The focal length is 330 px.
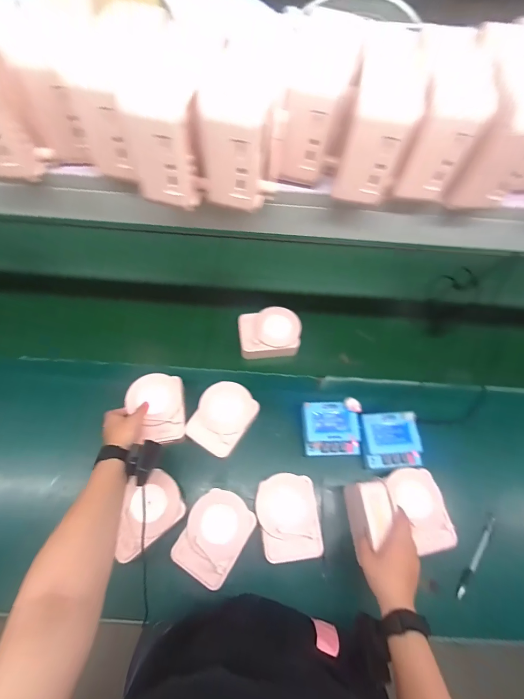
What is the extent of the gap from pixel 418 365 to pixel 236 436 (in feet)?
1.675

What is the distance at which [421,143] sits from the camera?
0.276 metres

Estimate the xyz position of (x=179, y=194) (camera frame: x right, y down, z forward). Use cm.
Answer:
(-7.2, -13.6, 29.1)

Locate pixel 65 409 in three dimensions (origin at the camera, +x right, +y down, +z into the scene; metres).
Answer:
(-0.452, 0.139, 0.765)

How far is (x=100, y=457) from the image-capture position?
1.612 feet

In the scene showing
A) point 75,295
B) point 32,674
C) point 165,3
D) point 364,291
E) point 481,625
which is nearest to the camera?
point 32,674

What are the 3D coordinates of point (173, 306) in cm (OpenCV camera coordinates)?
(-24.8, -12.0, 92.9)

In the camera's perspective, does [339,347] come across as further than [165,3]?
Yes

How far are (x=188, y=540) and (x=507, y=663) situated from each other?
4.783 feet

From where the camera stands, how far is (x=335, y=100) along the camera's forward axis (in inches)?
10.49

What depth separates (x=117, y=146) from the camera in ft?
0.940

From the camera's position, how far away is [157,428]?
2.030 ft

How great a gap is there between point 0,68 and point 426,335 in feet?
2.781

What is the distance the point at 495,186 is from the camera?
0.978ft

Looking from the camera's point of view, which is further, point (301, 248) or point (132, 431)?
point (301, 248)

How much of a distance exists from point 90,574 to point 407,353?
772mm

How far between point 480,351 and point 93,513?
83.1cm

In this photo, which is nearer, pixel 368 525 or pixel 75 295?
pixel 368 525

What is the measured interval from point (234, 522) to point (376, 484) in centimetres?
24.2

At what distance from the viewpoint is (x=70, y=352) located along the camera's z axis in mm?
775

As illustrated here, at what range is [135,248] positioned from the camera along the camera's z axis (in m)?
0.849

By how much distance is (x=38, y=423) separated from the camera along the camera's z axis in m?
0.724

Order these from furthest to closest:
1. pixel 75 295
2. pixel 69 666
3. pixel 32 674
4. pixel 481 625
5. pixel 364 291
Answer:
pixel 364 291, pixel 75 295, pixel 481 625, pixel 69 666, pixel 32 674
